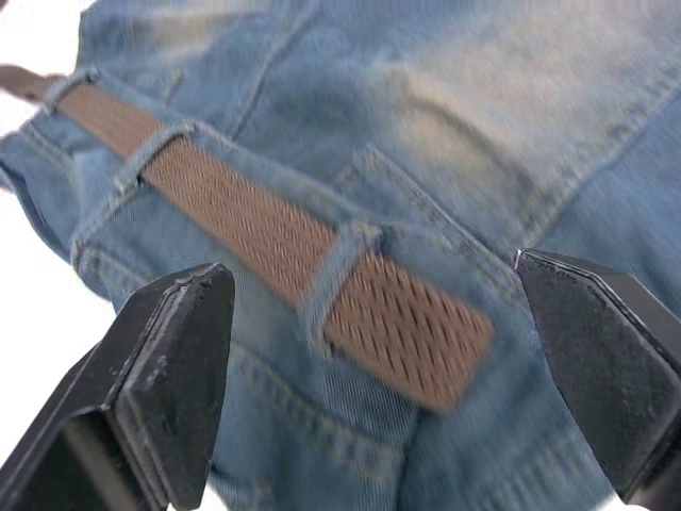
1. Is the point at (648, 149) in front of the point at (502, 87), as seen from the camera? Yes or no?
yes
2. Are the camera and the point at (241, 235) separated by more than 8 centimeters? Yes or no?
yes
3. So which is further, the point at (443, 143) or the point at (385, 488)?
The point at (443, 143) is further away.
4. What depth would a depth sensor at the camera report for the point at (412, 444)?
12 centimeters or so.
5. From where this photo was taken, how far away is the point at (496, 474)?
Estimated at 12 centimeters.
